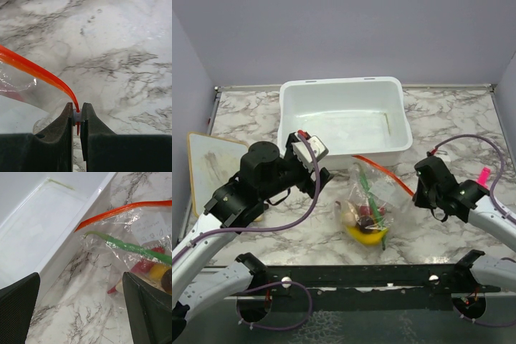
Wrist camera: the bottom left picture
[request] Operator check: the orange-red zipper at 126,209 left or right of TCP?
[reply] Right
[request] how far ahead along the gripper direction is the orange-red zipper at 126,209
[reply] 8.6 inches
